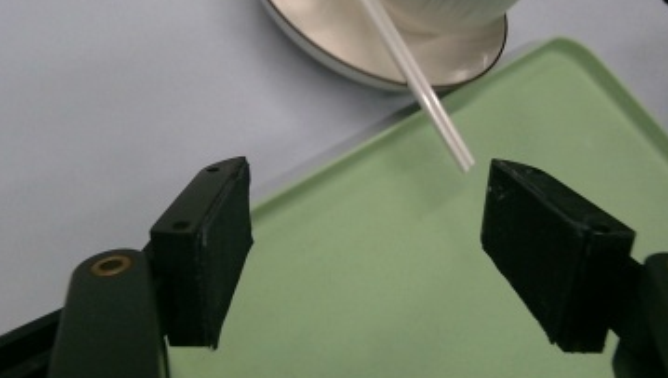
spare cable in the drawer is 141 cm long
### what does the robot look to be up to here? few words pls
probably reaching for the thin stick

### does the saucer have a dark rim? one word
yes

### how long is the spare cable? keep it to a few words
141 cm

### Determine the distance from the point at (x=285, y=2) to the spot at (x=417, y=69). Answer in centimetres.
About 9.5 cm

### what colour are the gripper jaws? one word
black

